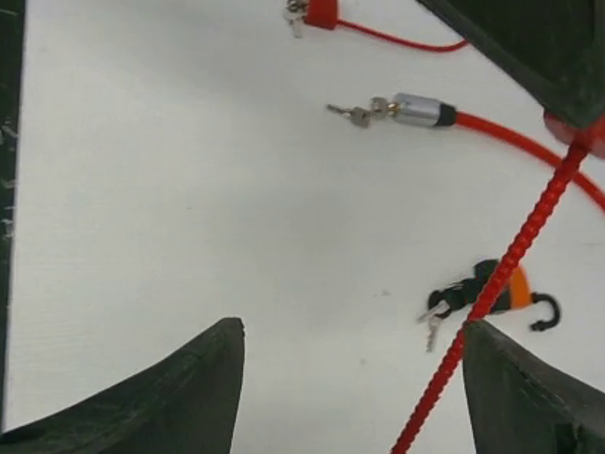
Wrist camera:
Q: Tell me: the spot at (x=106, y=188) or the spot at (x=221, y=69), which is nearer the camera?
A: The spot at (x=106, y=188)
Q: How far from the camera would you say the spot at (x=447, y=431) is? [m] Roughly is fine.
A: 0.42 meters
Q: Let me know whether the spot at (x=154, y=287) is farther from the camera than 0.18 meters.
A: Yes
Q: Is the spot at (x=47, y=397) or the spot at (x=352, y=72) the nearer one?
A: The spot at (x=47, y=397)
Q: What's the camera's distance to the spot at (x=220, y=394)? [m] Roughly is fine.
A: 0.13 meters
